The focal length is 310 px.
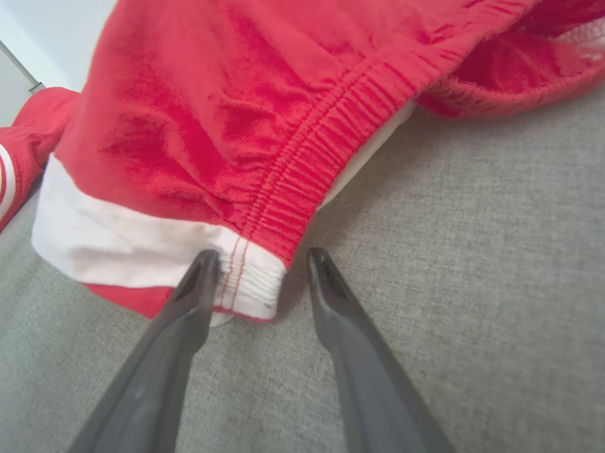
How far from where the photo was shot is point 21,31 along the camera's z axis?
28.62 inches

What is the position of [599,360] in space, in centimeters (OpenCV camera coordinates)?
(6.3, 2.8, 6.6)

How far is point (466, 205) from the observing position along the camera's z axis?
0.099 metres

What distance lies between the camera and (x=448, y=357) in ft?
0.250

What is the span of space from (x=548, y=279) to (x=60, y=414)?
0.570 ft

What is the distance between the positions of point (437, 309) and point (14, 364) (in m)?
0.200

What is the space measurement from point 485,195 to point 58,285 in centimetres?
20.4

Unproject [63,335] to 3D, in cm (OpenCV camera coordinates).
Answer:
(-11.6, 5.3, 13.5)

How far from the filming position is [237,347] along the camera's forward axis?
97 millimetres

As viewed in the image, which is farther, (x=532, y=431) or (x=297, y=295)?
(x=297, y=295)

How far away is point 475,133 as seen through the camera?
0.116 meters

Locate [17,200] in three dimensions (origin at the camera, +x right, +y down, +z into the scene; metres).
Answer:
(-0.266, -0.026, 0.264)

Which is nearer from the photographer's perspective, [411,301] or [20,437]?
[411,301]

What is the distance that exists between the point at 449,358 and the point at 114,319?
0.424ft

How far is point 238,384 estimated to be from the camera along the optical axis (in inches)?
3.55

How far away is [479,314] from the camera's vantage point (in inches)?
3.13

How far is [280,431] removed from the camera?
0.079 metres

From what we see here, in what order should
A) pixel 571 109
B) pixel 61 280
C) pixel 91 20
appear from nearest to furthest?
pixel 571 109
pixel 61 280
pixel 91 20

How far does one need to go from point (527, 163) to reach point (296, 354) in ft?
0.298

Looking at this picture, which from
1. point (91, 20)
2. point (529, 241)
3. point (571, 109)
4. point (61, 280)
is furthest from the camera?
point (91, 20)

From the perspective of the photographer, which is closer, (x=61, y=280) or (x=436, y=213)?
(x=436, y=213)

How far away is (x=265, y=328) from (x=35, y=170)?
0.316 metres

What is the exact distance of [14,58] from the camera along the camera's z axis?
0.760 meters
